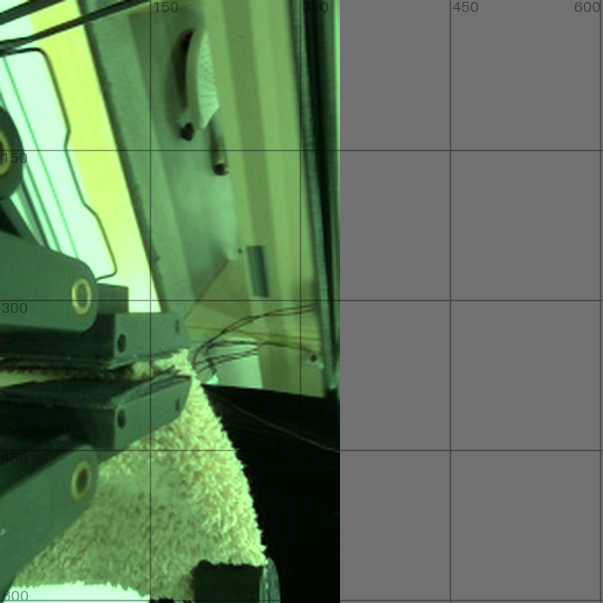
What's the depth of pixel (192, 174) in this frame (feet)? 6.2 feet
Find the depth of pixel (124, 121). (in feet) 4.9 feet
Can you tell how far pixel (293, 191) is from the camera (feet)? 4.6 feet
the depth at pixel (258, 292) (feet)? 5.5 feet
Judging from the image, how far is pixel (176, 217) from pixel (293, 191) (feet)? 1.8 feet
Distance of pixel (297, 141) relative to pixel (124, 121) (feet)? 1.8 feet
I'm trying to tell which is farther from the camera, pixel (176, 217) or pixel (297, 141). Pixel (176, 217)
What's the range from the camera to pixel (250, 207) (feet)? 4.9 feet
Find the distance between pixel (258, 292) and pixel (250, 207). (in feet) 1.1 feet
